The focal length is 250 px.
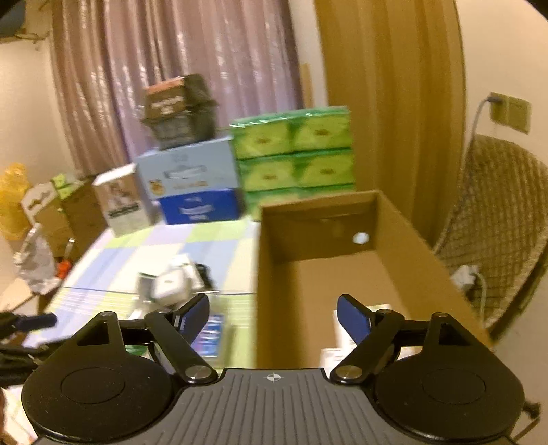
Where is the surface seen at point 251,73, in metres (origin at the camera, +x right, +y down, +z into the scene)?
(-0.131, -0.971, 1.294)

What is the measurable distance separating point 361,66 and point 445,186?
20.74 inches

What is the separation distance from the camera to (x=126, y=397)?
42 millimetres

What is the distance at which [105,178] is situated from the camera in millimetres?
615

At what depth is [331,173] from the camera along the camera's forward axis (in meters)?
0.551

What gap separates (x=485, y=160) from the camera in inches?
20.82

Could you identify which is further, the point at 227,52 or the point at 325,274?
the point at 227,52

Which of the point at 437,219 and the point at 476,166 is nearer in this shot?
the point at 476,166

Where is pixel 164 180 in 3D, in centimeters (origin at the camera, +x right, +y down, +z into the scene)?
(-28.7, -15.0, 62.3)

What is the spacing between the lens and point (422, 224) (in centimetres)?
87.8

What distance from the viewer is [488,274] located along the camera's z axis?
20.78 inches

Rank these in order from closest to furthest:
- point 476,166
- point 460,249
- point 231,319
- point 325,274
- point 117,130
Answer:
1. point 231,319
2. point 325,274
3. point 476,166
4. point 460,249
5. point 117,130

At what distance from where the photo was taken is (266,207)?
0.432m

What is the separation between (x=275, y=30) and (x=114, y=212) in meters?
1.293

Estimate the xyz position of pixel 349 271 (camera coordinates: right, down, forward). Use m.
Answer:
(0.139, 0.064, 0.451)

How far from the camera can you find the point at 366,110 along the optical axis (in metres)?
0.666

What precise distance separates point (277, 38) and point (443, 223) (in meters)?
1.297

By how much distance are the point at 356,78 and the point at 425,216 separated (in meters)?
0.569

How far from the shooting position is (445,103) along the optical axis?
24.41 inches

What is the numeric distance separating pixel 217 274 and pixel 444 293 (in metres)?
0.404

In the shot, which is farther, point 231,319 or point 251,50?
point 251,50

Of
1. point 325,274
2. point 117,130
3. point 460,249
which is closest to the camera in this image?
point 325,274

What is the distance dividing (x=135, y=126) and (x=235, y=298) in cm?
157.6
